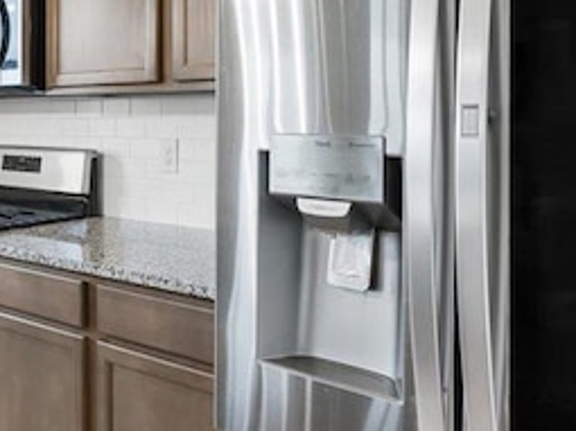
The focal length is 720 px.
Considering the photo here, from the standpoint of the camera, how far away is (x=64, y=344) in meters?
1.94

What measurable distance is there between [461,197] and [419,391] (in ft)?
1.02

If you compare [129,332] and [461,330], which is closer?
[461,330]

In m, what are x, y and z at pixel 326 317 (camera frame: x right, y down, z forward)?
(0.06, 0.18, 1.34)

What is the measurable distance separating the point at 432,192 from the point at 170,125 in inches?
60.8

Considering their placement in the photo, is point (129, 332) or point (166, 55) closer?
point (129, 332)

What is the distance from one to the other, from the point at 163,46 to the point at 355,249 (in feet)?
3.82

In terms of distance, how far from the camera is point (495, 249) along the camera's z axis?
110 centimetres

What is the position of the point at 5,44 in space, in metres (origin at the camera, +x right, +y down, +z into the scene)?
(-1.01, -0.61, 2.40)

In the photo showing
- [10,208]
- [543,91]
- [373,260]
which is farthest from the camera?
[10,208]

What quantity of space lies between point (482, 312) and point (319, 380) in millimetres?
322

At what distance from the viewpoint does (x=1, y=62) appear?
2.43 meters

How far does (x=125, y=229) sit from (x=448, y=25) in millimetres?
1609

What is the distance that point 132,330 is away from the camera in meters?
1.81

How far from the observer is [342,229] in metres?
1.29

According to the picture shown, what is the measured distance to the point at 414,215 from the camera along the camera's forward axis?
1.15 m

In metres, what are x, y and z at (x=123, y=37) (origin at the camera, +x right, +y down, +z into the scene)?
(-0.53, -0.58, 2.22)

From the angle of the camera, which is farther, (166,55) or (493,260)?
(166,55)

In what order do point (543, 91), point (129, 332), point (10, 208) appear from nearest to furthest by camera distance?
point (543, 91) < point (129, 332) < point (10, 208)

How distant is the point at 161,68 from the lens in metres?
2.17

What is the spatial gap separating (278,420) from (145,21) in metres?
1.34

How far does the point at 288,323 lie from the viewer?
137 centimetres

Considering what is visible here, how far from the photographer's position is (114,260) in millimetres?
1893
